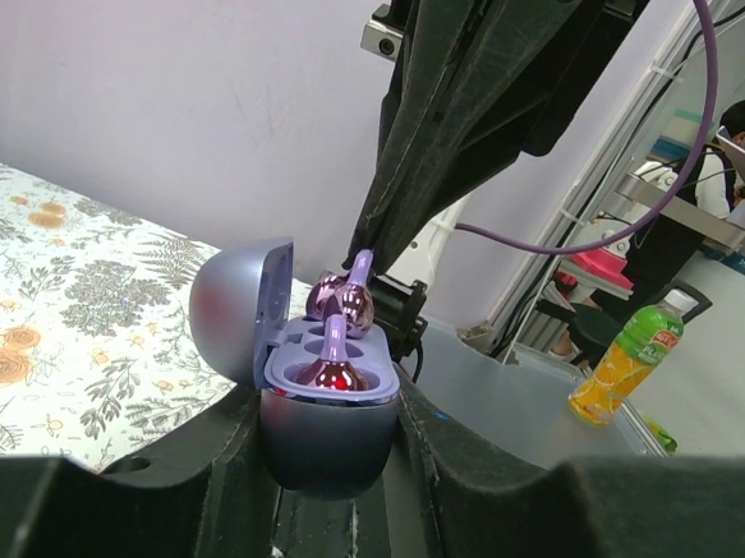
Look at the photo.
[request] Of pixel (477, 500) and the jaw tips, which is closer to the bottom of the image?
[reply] Pixel (477, 500) is closer to the bottom edge than the jaw tips.
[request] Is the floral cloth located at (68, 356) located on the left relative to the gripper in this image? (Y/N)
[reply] Y.
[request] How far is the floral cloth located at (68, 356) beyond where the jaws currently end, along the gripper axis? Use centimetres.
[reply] Estimated 16.5 cm.
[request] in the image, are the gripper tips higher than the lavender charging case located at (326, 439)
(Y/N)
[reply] Y.
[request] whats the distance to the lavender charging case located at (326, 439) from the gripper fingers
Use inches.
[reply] The lavender charging case located at (326, 439) is 2.0 in away.
